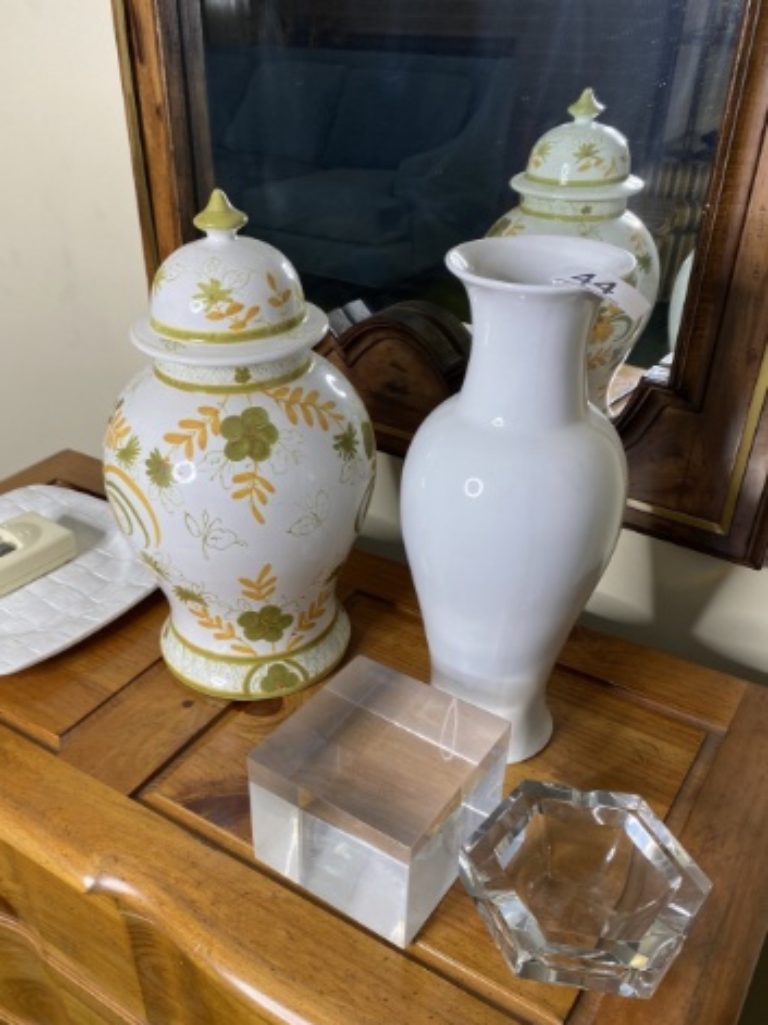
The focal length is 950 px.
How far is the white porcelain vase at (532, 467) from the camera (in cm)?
56.4
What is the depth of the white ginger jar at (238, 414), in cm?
63.8
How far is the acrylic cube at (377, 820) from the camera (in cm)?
57.9
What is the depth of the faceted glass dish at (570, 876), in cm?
55.5
